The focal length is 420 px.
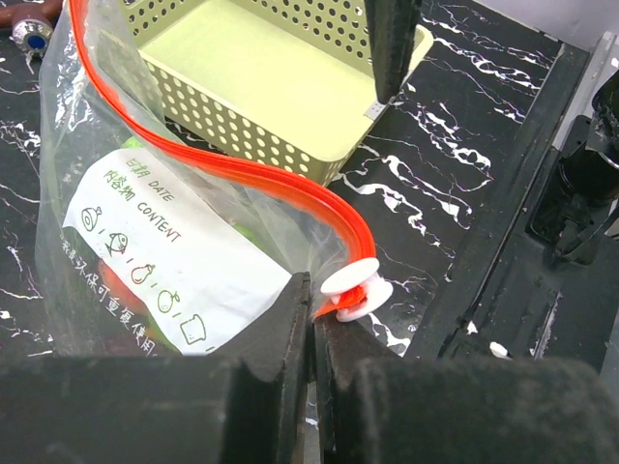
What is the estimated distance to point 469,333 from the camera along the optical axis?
1.202 ft

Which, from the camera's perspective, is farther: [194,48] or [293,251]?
[194,48]

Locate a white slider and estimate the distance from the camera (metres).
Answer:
(348,283), 0.096 metres

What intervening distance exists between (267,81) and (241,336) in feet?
1.400

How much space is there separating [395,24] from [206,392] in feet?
0.271

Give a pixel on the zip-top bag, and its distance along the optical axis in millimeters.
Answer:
[156, 242], 158 millimeters

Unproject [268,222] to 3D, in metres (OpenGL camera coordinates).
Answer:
(-0.015, 0.003, -0.151)

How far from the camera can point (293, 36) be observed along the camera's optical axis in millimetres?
510

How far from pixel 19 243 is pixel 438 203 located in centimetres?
38.6

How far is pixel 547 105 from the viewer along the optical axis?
516 mm

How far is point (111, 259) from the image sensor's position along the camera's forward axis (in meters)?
0.162

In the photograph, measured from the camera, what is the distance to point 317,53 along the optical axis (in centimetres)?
50.0

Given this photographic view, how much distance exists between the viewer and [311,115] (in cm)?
45.5

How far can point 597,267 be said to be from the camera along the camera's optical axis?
409 mm

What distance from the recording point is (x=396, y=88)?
97mm

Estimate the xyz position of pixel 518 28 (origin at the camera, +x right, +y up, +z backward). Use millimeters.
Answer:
(295, 287, -580)

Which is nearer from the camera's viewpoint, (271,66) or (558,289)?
(558,289)

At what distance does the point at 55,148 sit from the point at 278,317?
0.139m

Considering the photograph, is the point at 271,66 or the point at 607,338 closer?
the point at 607,338
